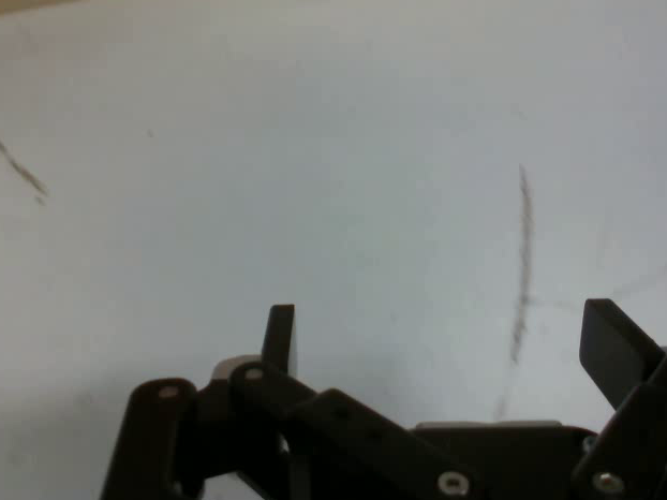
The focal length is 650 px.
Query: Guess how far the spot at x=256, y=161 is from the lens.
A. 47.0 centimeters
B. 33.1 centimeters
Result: B
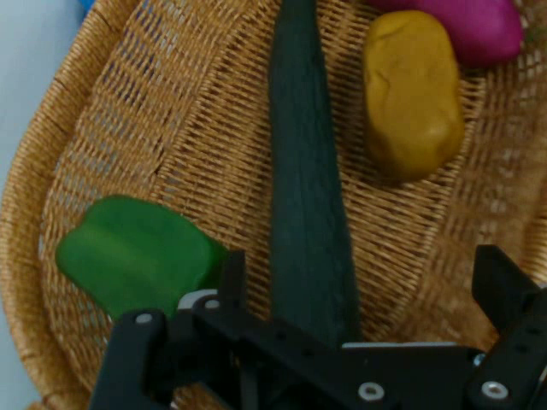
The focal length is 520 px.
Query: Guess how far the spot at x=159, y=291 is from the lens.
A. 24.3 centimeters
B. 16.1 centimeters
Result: A
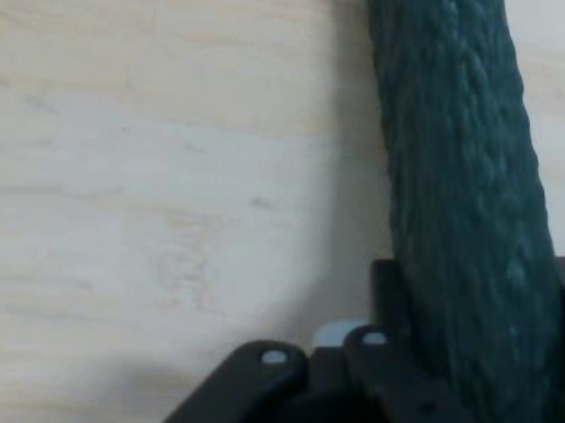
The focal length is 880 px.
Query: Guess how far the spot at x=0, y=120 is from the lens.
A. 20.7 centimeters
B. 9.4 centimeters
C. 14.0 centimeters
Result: A
